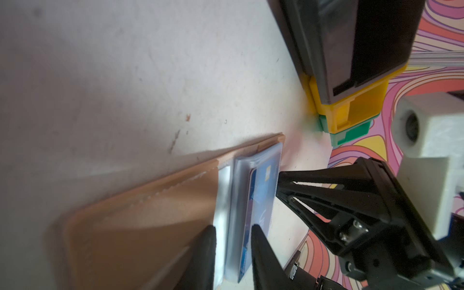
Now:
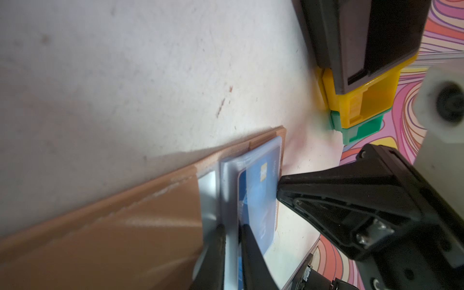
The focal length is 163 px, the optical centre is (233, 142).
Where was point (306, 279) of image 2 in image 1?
[292, 277]
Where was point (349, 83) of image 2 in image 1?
[334, 94]
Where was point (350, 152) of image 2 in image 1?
[339, 150]
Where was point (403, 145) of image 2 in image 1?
[390, 144]
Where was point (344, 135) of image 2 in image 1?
[333, 139]
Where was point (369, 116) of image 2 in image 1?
[357, 122]
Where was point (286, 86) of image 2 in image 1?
[265, 101]
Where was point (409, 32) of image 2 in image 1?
[399, 41]
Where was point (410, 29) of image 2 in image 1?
[401, 38]
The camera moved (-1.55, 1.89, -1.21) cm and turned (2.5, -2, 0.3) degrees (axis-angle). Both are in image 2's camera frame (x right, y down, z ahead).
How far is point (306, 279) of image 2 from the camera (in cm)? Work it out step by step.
Same point in image 1: (292, 277)
Lens distortion: small, but non-square pixels can throw off triangulation
Depth ≈ 40.9 cm
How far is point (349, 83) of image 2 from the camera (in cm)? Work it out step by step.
Same point in image 1: (334, 94)
Lens distortion: small
Without the rotation = (334, 94) rotated by (-2.5, 2, -0.3) degrees = (341, 100)
Parallax in y = 100 - 83 = 17 px
Pixels from centre = 100 - 142 = -42 px
Depth = (focal length * move down - pixels from centre * move ahead) / parallax = (163 * 1.89 - (-42) * (-1.21)) / 17 = (308.07 - 50.82) / 17 = 257.25 / 17 = 15.1 cm
